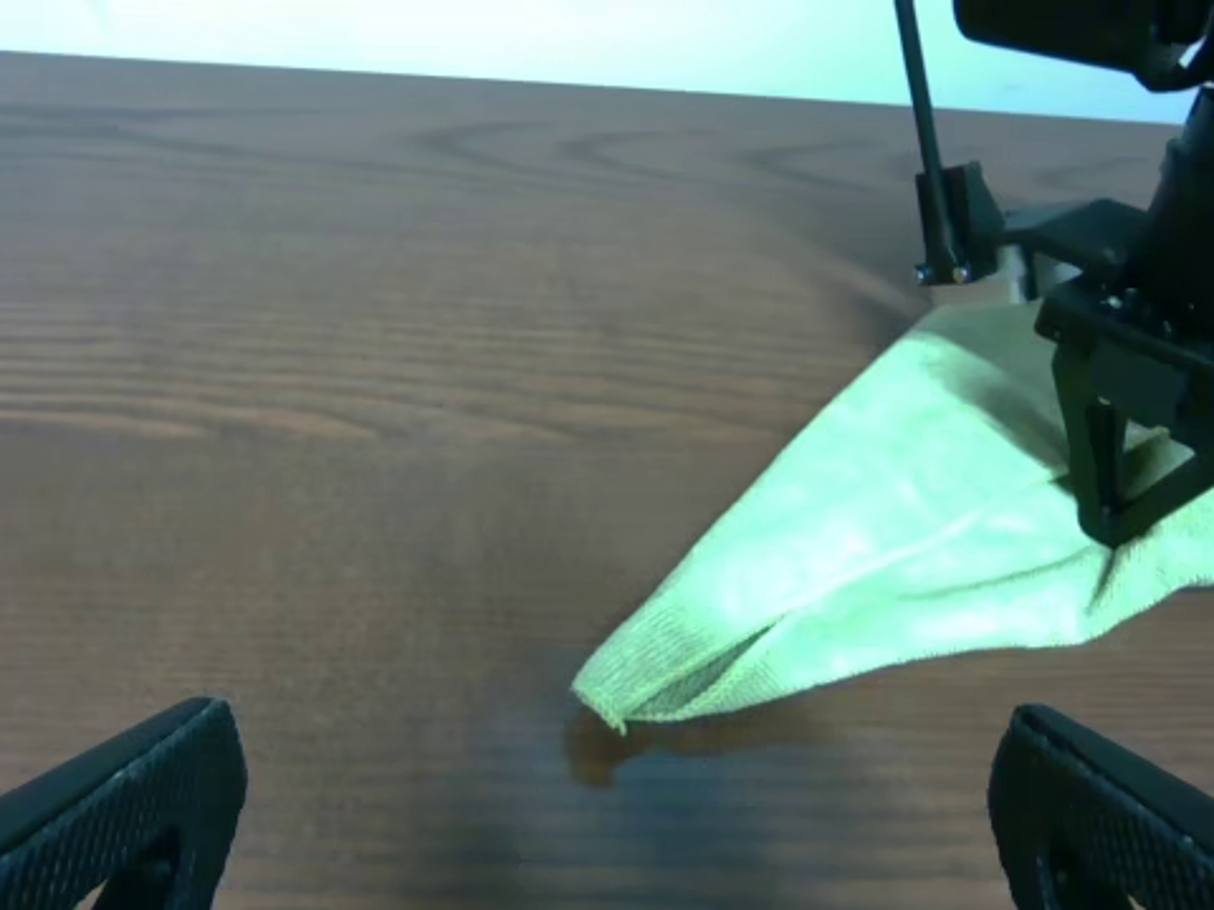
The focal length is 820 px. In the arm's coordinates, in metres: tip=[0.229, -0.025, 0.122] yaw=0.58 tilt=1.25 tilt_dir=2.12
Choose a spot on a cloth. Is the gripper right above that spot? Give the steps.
Cloth: pixel (899, 552)
Going straight down, the gripper lands: below the image
Gap right in the image ≈ 0.108 m
Gap up in the image ≈ 0.128 m
Image right, in the arm's axes = (cos(yaw), sin(yaw)) = (cos(0.58), sin(0.58)) = (0.836, 0.548)
Image up, in the arm's axes = (-sin(yaw), cos(yaw)) = (-0.548, 0.836)
Move = gap right * image right + gap up * image up = 0.108 * (0.836, 0.548) + 0.128 * (-0.548, 0.836) = (0.020, 0.166) m
New position = tip + move = (0.229, -0.025) + (0.020, 0.166) = (0.249, 0.141) m
Length of the move = sqrt(0.020^2 + 0.166^2) = 0.167 m
Lined up (within 0.02 m)? 0.167 >= 0.02, so no
